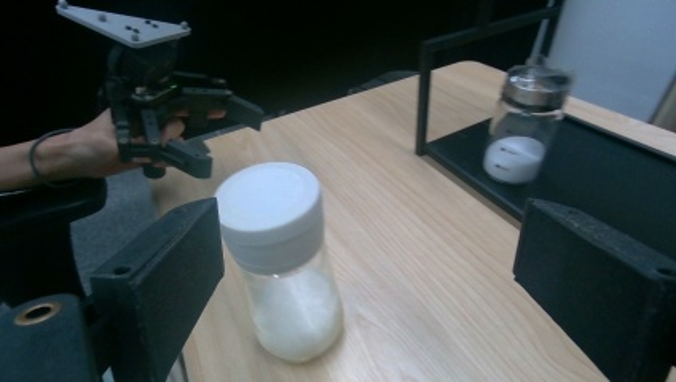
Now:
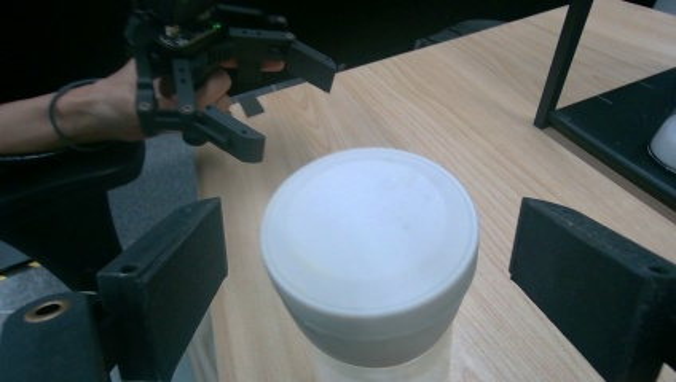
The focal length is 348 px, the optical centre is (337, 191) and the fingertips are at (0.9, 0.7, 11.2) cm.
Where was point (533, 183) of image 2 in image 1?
[411, 194]
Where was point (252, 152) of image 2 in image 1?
[203, 169]
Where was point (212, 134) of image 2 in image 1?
[173, 158]
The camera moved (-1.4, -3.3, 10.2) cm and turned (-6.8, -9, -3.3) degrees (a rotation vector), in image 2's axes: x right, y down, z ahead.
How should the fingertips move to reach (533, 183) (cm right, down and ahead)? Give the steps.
Same point in image 1: (411, 194)
Lens distortion: small
Without the rotation = (411, 194) rotated by (6.8, 9, 3.3) degrees = (472, 158)
Parallax in x = 472 - 533 = -61 px
Pixels from centre = 472 - 337 = 135 px
Depth = (focal length · move right - pixels from centre · move ahead) / parallax = (348 · (-1.4) - 135 · 10.2) / (-61) = (-487.2 - 1377) / (-61) = -1864.2 / (-61) = 30.6 cm
Right of the camera ≈ 17.3 cm
Down from the camera ≈ -0.6 cm
From the fingertips = (right, down, depth) - fingertips = (17.3, -0.6, 30.6) - (0.9, 0.7, 11.2) = (16.4, -1.3, 19.4) cm
Is that point where the fingertips would close? no
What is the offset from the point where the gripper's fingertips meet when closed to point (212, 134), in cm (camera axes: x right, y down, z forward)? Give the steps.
Same point in image 1: (173, 158)
Lens distortion: small, but the point shifts too little to triangulate reliably
Depth ≈ 28.0 cm
Right of the camera = (x - centre x) · depth / focal length = (212 - 337) · 28.0 / 348 = -10.1 cm
Down from the camera = (y - centre y) · depth / focal length = (134 - 191) · 28.0 / 348 = -4.6 cm
From the fingertips = (right, down, depth) - fingertips = (-10.1, -4.6, 28.0) - (0.9, 0.7, 11.2) = (-11.0, -5.3, 16.8) cm
Is that point where the fingertips would close? no
